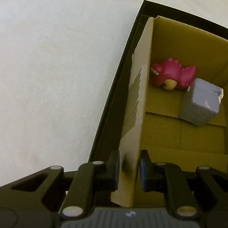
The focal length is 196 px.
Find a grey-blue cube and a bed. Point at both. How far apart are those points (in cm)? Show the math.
Grey-blue cube: at (201, 104), depth ~ 21.5 cm
Bed: at (28, 51), depth ~ 27.5 cm
Offset in the image plane ~ 26.2 cm
Depth offset = 27.5 - 21.5 = 6.0 cm
Distance = sqrt(offset in the image plane**2 + depth offset**2) = sqrt(26.2**2 + 6.0**2) = 26.9 cm
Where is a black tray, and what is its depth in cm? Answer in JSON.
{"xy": [110, 101], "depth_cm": 24.2}
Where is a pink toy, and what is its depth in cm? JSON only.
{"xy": [172, 74], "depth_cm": 24.1}
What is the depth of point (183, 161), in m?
0.229
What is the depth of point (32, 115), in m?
0.237
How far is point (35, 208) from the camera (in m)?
0.058
